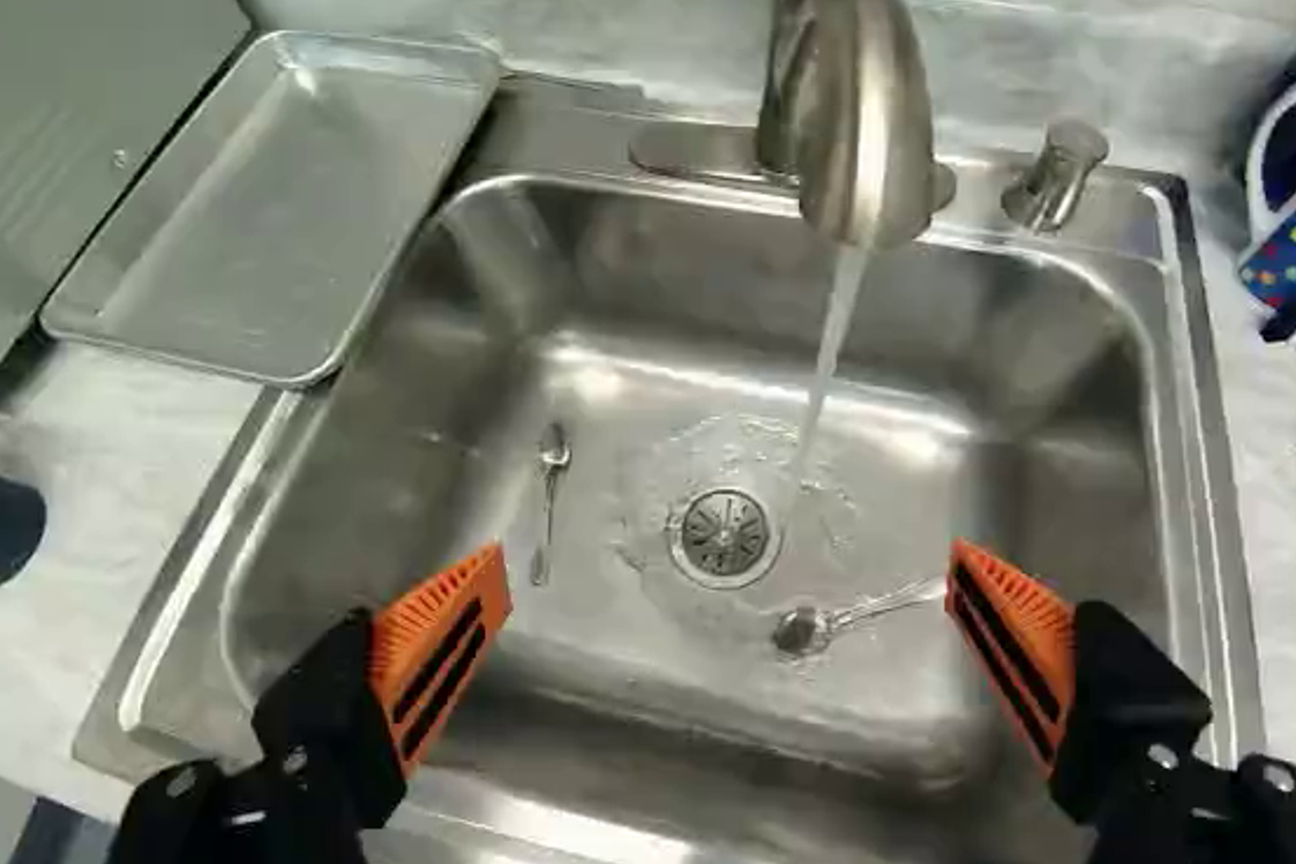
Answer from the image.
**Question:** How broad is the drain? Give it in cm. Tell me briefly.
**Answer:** In reality, the drain is 9.9 centimeters wide.

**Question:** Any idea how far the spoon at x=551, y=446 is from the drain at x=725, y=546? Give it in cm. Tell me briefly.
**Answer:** The distance from the spoon at x=551, y=446 to the drain at x=725, y=546 is 20.4 centimeters.

